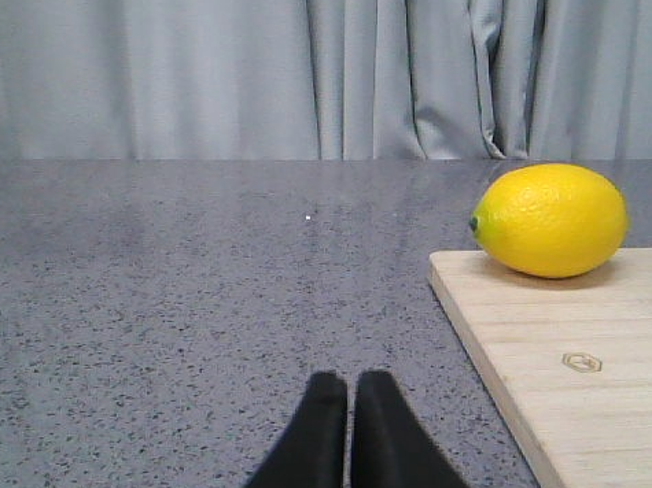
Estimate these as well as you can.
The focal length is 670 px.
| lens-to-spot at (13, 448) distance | 10.8 inches. |
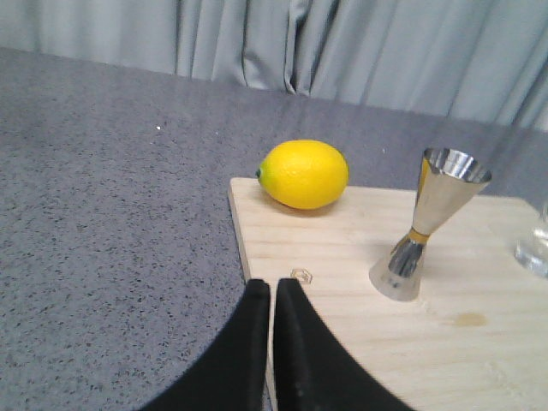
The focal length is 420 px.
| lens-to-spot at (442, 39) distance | 28.9 inches. |
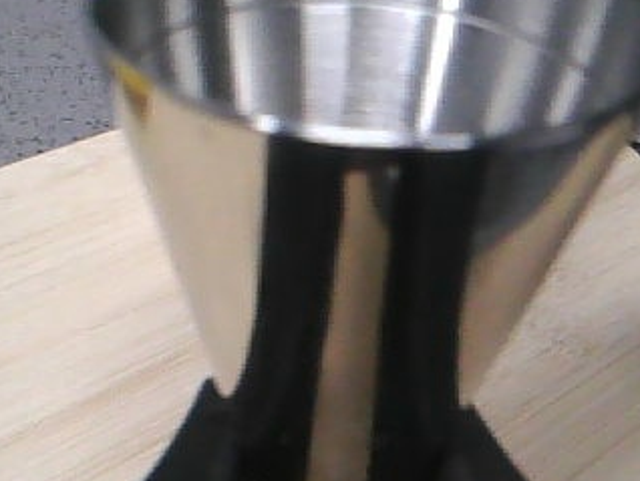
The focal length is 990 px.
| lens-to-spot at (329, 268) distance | 2.8 inches. |
